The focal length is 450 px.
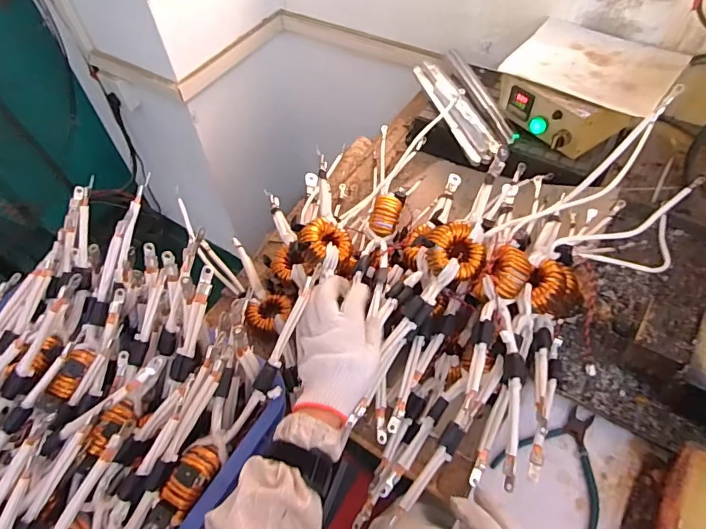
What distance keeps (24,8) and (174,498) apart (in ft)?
5.152

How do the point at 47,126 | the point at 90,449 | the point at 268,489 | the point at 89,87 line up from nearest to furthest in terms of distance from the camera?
the point at 268,489, the point at 90,449, the point at 89,87, the point at 47,126

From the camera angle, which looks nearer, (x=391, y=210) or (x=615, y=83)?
(x=391, y=210)

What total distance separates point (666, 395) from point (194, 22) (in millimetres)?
1178

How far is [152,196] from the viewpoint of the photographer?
1.572 m

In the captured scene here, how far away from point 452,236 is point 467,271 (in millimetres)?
50

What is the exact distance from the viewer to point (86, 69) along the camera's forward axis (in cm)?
127.4

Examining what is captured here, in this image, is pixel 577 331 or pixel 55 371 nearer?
pixel 55 371

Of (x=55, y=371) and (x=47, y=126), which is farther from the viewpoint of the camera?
(x=47, y=126)

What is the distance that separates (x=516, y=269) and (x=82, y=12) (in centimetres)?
121.4

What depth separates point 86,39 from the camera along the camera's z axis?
1.187 metres

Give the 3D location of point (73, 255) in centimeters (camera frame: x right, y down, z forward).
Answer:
(-39.5, -0.9, 63.0)

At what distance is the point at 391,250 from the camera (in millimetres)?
700

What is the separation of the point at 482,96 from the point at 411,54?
285 mm

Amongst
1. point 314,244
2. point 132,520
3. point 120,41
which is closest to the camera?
point 132,520

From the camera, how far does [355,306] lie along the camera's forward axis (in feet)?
1.672

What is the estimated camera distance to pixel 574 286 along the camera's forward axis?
636 millimetres

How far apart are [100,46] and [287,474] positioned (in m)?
1.239

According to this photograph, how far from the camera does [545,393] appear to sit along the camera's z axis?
543mm

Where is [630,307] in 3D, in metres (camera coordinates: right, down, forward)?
(0.410, 0.069, 0.687)

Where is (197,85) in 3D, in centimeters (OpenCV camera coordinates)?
(-38.6, -43.6, 114.9)

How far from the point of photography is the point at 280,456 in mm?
404

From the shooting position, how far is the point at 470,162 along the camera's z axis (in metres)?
0.842
